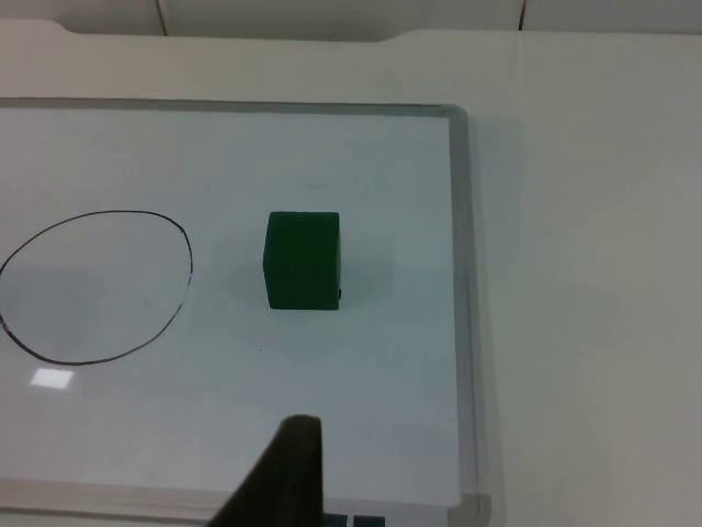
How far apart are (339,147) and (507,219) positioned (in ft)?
0.525

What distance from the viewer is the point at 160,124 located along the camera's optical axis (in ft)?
2.015

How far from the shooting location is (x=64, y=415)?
0.424 m

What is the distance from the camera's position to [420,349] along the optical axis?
0.444 meters

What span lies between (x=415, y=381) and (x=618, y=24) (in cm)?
48.7

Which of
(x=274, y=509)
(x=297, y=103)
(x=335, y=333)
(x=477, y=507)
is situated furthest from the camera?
(x=297, y=103)

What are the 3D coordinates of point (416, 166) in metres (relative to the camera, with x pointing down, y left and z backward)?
(-0.098, -0.056, -0.562)

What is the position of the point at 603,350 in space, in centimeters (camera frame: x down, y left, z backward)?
(4.5, -16.6, -44.1)

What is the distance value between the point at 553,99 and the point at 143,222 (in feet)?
1.251

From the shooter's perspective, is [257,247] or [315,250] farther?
[257,247]

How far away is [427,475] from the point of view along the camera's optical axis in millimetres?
388

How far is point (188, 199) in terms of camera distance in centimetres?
54.7

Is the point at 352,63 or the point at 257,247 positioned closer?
the point at 257,247

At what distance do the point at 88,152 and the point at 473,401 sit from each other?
0.401 meters

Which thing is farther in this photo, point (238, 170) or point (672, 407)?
point (238, 170)

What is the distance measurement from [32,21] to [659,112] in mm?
663

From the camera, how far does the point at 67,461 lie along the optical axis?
405 millimetres

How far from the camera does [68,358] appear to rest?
0.451m

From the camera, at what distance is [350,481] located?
1.272 ft

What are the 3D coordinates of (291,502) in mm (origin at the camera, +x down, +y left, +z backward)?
(29, 8, -88)

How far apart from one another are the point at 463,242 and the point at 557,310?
0.285 ft

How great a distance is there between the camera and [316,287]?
1.463ft

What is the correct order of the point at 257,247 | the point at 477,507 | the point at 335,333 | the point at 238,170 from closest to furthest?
the point at 477,507, the point at 335,333, the point at 257,247, the point at 238,170
